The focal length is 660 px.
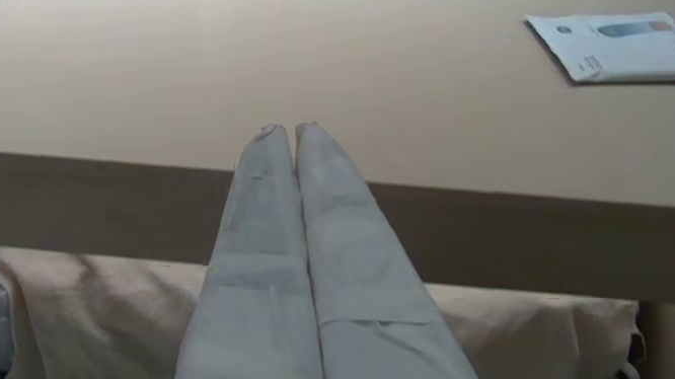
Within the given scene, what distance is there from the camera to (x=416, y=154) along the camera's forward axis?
44.8cm

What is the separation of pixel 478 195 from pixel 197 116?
7.58 inches

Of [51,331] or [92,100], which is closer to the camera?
[92,100]

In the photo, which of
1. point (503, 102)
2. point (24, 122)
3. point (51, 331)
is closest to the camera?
point (24, 122)

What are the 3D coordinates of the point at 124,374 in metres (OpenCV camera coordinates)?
(-0.253, 0.219, 0.754)

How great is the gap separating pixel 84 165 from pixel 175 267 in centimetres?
35.4

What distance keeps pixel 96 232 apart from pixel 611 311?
56.5 cm

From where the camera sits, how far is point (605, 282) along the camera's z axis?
19.50 inches

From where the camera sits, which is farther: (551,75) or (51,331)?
(51,331)

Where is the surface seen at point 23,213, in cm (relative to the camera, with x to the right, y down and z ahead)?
(-22.1, 1.7, 43.9)

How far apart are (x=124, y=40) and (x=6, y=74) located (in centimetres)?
9.7

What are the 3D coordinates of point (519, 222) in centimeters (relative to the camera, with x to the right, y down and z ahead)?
(11.3, 2.1, 44.6)

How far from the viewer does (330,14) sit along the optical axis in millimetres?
577

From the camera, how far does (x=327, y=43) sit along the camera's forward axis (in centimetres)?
53.9

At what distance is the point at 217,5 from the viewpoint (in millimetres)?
567

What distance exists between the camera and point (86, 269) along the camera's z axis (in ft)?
2.387

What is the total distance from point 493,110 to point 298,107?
14.0 centimetres

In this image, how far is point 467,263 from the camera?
1.562ft

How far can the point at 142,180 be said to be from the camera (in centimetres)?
41.6

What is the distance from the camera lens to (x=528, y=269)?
481mm

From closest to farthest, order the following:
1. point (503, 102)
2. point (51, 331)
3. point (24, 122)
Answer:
point (24, 122)
point (503, 102)
point (51, 331)

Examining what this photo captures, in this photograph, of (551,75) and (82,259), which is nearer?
(551,75)

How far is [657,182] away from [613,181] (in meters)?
0.029
